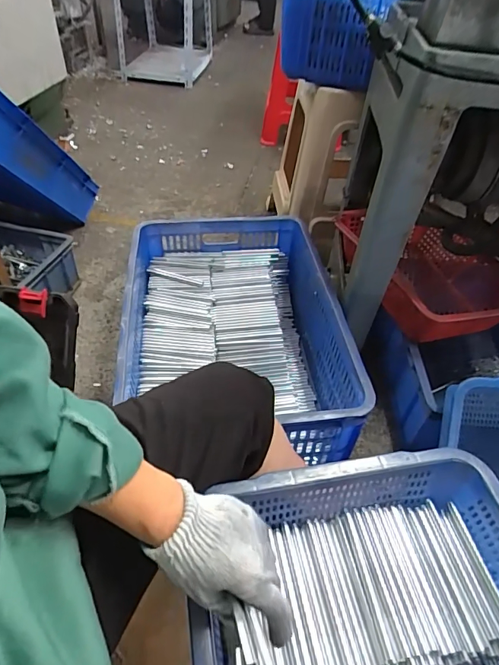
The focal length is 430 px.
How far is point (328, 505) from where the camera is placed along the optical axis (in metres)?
0.513

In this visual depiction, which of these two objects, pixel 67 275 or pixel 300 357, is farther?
pixel 67 275

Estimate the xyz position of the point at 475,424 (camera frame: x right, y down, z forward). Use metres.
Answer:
(0.421, 0.171, 0.806)

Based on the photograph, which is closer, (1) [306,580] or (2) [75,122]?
(1) [306,580]

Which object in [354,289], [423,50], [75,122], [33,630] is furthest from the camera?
[75,122]

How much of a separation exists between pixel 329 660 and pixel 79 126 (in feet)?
7.935

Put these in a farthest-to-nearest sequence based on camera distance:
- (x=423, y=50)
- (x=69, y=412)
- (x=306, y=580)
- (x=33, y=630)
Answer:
(x=423, y=50) → (x=306, y=580) → (x=69, y=412) → (x=33, y=630)

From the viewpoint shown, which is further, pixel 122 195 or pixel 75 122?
pixel 75 122

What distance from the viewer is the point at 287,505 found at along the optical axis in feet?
1.651

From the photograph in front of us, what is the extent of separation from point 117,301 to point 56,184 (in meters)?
0.410

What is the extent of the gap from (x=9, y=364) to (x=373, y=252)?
68.6 centimetres

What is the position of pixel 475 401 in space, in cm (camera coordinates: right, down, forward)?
(41.4, 12.6, 79.4)

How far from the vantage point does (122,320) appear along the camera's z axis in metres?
0.822

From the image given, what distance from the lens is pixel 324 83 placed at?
114.2 centimetres

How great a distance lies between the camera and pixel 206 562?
0.339 m

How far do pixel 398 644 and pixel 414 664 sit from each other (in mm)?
20

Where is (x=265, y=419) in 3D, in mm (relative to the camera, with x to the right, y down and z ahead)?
(19, 102, 505)

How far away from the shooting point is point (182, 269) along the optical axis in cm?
109.6

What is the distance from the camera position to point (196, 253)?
44.72 inches

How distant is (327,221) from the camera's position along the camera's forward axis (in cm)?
131.5

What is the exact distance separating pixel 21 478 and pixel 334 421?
486 mm

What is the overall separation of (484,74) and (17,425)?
2.194 ft

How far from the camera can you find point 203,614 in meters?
0.378
